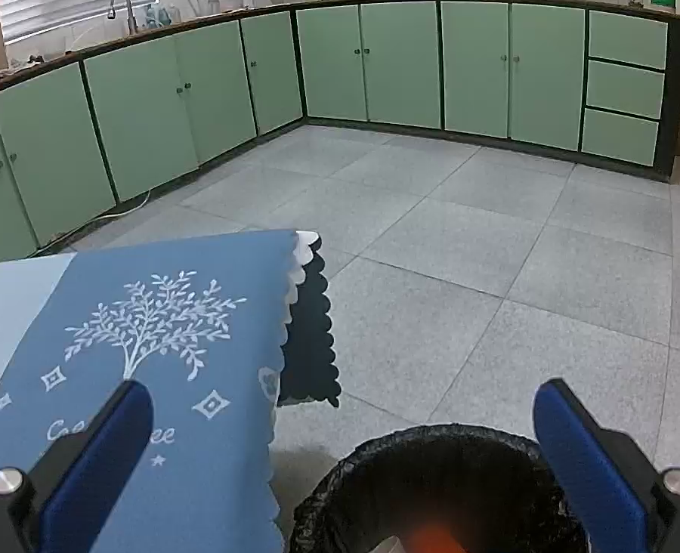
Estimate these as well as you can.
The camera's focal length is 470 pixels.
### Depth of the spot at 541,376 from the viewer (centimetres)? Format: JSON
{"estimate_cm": 97.6}

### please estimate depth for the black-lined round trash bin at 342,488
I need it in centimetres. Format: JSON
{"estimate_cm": 51.7}

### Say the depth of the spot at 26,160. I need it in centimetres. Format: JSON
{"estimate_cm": 148.4}

